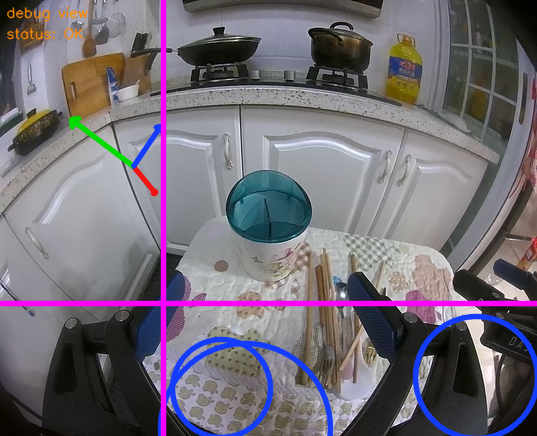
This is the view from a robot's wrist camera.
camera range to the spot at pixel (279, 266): 0.296 m
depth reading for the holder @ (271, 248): 0.260 m
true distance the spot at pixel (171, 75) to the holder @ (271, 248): 1.129 m
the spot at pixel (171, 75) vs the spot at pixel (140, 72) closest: the spot at pixel (140, 72)
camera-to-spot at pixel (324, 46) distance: 0.478 m
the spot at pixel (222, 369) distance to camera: 0.221 m
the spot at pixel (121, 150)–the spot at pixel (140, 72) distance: 0.435 m
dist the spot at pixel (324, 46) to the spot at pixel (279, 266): 0.679 m
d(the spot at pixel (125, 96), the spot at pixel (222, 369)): 0.981 m
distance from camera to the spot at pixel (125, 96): 0.615 m
